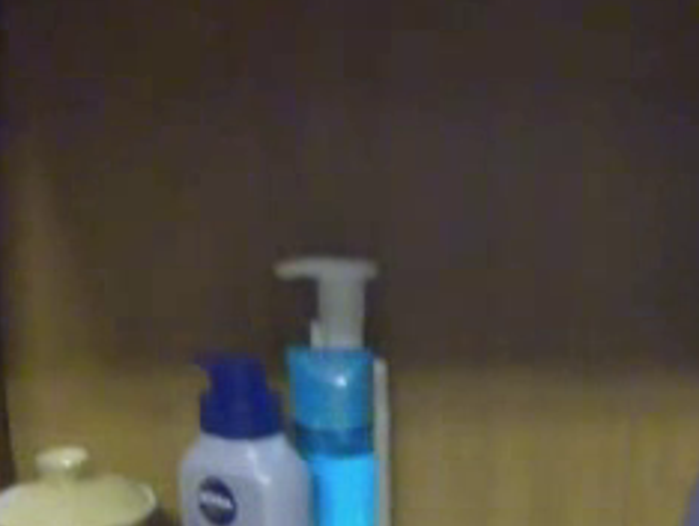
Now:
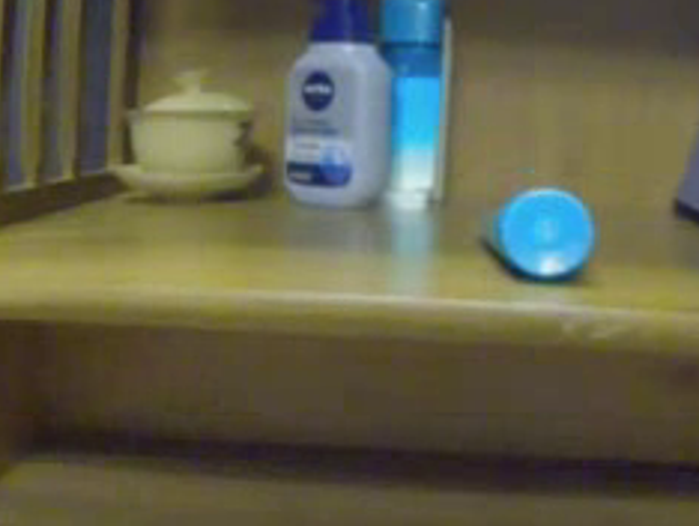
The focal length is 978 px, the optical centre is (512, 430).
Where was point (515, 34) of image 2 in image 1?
[466, 358]
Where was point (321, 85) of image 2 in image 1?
[219, 496]
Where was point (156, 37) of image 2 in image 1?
[22, 372]
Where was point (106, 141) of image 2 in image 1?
out of view
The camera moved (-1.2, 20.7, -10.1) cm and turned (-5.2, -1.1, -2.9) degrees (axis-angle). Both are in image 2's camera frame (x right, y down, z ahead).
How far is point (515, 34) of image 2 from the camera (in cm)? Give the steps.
Match in image 1: (466, 358)
Lens distortion: too large to triangulate
Depth by eye ≈ 59.2 cm
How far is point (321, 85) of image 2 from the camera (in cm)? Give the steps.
Match in image 1: (219, 496)
Lens distortion: too large to triangulate
Depth by eye ≈ 50.8 cm
